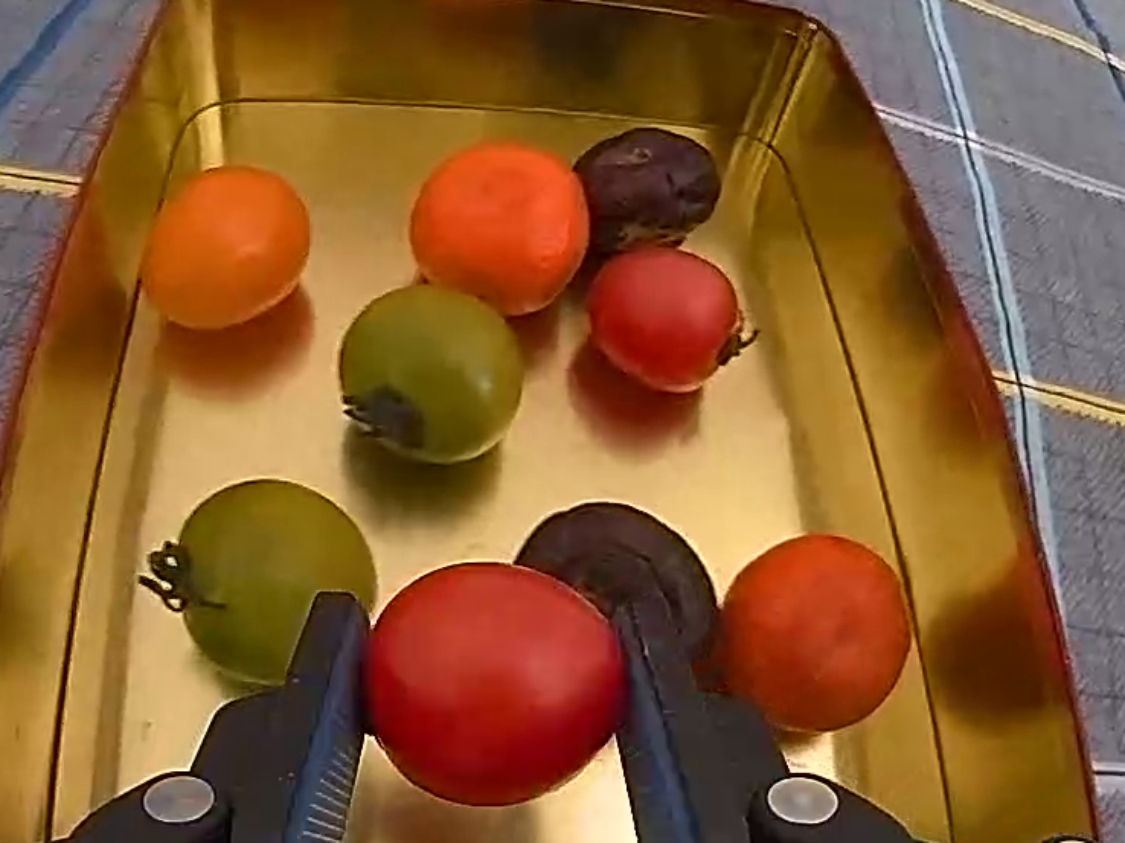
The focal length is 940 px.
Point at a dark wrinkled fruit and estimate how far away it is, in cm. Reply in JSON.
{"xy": [612, 552], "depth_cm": 15.7}
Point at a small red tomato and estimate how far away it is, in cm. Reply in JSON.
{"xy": [662, 311], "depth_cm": 19.5}
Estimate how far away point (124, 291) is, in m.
0.200
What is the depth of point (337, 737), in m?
0.092
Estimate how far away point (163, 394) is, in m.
0.199
